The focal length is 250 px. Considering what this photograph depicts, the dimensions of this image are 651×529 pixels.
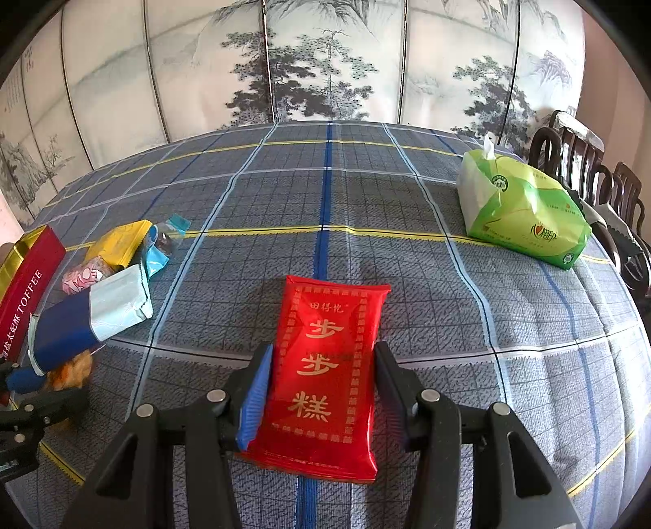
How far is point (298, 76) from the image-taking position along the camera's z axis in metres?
0.65

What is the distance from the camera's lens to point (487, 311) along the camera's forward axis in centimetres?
13.6

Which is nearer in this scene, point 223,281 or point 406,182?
point 223,281

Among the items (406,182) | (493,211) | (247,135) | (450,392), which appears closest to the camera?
(450,392)

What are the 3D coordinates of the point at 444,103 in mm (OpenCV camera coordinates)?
(493, -707, 716)

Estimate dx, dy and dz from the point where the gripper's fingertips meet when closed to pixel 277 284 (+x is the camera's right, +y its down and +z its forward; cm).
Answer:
(-2.8, -3.5, 2.8)

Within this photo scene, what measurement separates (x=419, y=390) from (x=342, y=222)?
14.6 cm

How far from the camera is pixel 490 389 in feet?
0.34

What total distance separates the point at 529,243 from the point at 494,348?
11.2 cm

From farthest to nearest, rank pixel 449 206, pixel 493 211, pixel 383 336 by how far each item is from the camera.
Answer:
pixel 449 206 > pixel 493 211 > pixel 383 336

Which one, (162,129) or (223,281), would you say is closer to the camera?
(223,281)

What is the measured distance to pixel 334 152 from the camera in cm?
29.7

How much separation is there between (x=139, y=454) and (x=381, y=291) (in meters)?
0.13

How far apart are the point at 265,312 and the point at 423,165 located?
27.1cm

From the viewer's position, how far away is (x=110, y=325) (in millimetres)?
118

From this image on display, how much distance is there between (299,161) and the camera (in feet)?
0.92

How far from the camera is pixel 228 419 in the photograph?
2.70 inches

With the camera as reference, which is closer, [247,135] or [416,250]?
[416,250]

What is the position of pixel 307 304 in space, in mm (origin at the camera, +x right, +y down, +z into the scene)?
(-7, 12, 130)

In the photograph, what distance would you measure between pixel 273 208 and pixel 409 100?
913 mm

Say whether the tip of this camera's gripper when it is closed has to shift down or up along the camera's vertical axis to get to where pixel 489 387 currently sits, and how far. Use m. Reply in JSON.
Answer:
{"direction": "down", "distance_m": 0.021}

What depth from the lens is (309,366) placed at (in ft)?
0.36

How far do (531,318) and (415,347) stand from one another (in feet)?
0.33

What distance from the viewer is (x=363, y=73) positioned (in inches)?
25.92

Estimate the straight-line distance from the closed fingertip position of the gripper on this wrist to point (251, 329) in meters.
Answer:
0.04

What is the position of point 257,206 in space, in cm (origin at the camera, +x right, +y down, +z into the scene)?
(-5.7, -6.8, 21.5)

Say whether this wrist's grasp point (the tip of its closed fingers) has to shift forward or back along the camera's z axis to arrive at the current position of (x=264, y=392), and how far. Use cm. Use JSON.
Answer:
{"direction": "back", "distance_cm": 3.1}
